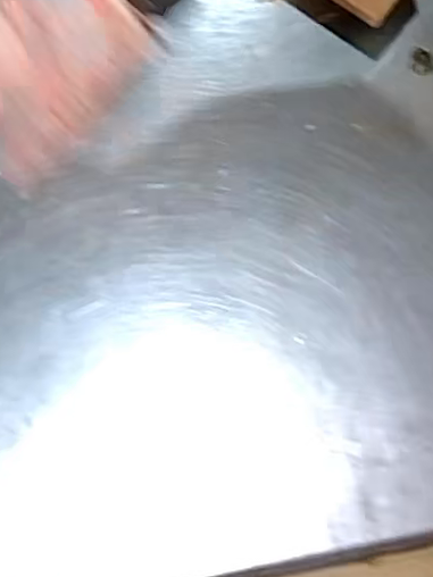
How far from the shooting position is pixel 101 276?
488mm

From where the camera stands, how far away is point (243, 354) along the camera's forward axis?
0.490 metres

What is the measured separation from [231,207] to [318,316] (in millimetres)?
103

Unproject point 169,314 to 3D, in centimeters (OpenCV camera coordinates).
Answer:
(-3.4, 1.5, 49.0)

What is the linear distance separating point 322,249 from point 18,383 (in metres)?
0.240

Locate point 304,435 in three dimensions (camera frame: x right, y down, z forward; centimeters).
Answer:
(6.2, 9.7, 48.6)

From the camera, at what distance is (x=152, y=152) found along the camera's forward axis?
48.7 cm

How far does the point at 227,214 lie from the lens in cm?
48.7

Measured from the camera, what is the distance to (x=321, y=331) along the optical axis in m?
0.485

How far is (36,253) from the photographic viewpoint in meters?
0.487

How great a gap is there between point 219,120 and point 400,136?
0.142 meters

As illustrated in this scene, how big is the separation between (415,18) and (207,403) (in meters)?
0.337

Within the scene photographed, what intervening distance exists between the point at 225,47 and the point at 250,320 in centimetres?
21.4

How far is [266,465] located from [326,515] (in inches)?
1.96

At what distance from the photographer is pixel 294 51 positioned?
0.481 metres

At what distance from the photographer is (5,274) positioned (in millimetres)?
488

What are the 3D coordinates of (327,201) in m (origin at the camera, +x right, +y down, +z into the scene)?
(0.086, -0.068, 0.487)

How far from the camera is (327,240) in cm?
48.7
